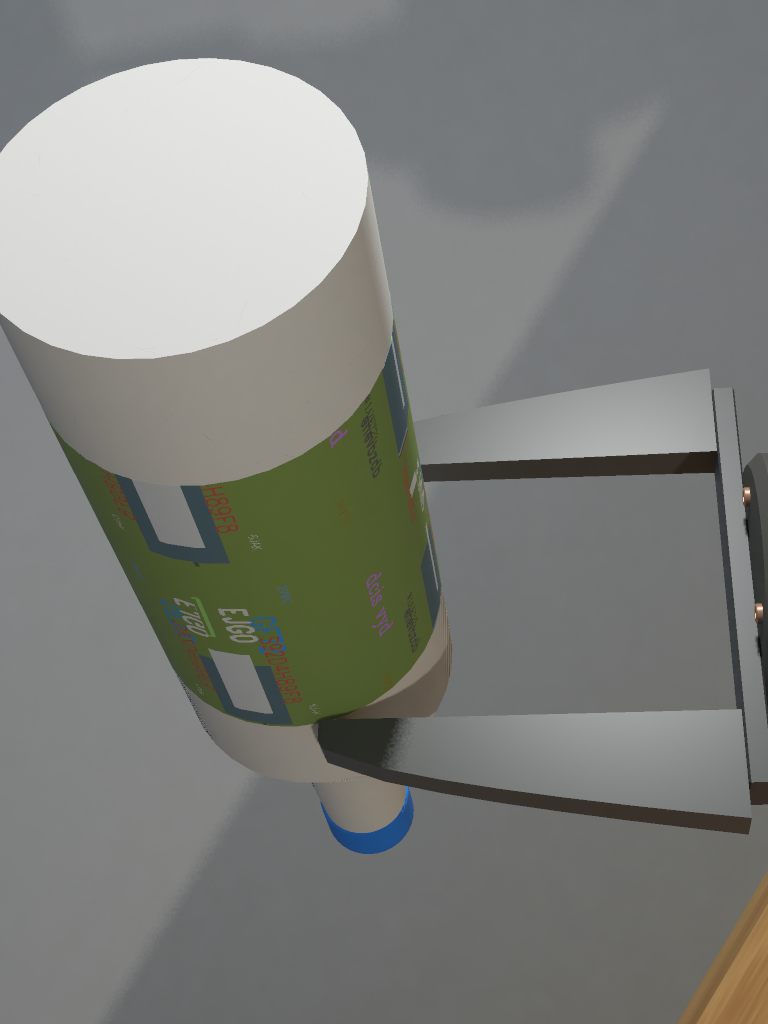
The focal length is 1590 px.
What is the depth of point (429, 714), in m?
0.436
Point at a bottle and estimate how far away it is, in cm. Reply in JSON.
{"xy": [235, 404], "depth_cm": 29.2}
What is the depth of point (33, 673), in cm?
159.8
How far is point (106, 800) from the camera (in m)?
1.590
